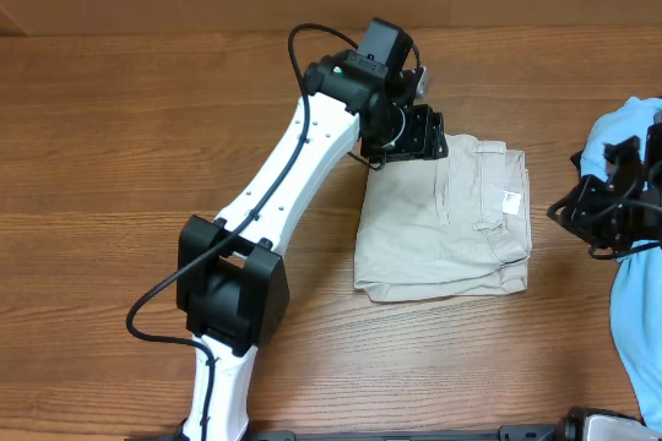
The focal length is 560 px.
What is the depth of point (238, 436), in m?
0.676
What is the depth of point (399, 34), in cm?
64.3
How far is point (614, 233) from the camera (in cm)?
66.0
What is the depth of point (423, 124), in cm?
72.3
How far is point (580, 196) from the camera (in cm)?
67.5
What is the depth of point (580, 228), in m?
0.675
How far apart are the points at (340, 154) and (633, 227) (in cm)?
33.8
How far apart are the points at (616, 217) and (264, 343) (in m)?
0.419
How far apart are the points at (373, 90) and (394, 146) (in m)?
0.161
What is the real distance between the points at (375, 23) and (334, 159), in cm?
18.2
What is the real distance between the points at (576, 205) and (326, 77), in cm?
33.4
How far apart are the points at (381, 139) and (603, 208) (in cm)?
28.0
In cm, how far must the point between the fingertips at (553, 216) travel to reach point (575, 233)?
9.0
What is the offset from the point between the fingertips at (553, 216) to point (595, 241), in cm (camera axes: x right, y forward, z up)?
2.5, -8.4, -3.3
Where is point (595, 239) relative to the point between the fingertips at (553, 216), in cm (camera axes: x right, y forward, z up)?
2.2, -9.1, -3.0
